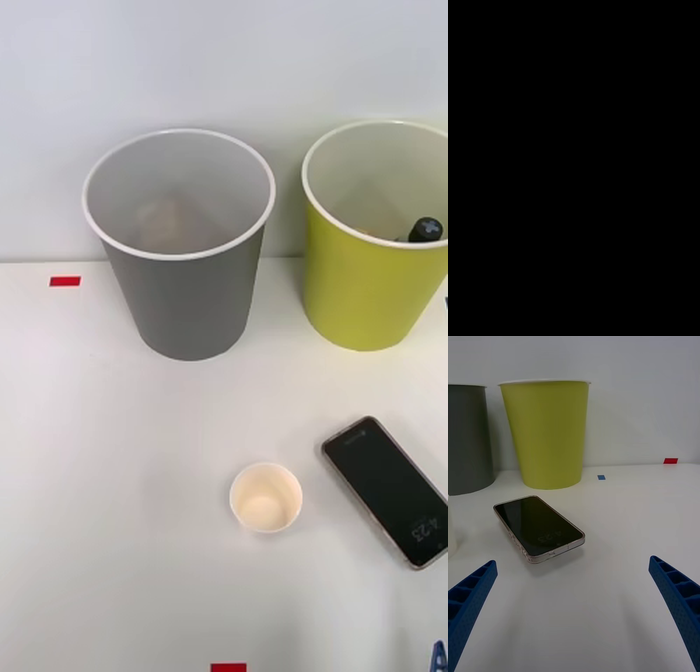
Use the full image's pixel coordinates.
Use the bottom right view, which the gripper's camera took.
[request] Range to pixel (585, 585) (cm)?
[reply] 24.1 centimeters
[request] Range to the phone at (538, 528) (cm)?
[reply] 28.1 centimeters
[request] Range to pixel (614, 576) (cm)?
[reply] 25.3 centimeters
[request] Range to pixel (614, 353) (cm)?
[reply] 51.5 centimeters
[request] Range to pixel (578, 653) (cm)?
[reply] 17.6 centimeters
[request] Range to pixel (581, 618) (cm)?
[reply] 20.5 centimeters
